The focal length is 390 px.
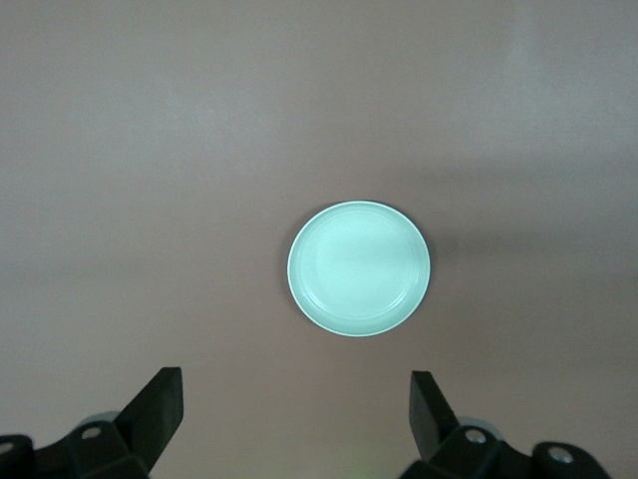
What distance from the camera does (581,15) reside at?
1.597ft

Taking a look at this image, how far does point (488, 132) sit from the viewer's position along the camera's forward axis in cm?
52.2

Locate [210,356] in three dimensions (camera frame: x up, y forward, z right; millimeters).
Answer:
(-178, 609, -176)

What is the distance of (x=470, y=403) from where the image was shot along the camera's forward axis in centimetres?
62.1

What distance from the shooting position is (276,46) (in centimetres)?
49.9

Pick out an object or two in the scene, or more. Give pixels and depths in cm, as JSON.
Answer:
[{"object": "mint plate", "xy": [360, 267], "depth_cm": 56.5}]

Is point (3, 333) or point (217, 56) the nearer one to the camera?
point (217, 56)

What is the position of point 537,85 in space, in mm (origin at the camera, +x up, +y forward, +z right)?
(210, 507, 286)

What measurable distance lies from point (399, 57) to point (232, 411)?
590 millimetres

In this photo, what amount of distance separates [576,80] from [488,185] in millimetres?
171

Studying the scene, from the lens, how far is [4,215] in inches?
21.93

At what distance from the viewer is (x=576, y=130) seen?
52.0 centimetres

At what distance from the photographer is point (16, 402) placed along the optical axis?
63.2cm

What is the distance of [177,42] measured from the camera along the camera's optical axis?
499mm

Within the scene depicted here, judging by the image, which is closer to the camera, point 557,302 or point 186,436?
point 557,302

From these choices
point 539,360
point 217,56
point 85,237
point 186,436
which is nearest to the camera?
point 217,56

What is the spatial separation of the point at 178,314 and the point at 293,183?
26.9cm

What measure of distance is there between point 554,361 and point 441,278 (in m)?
0.234
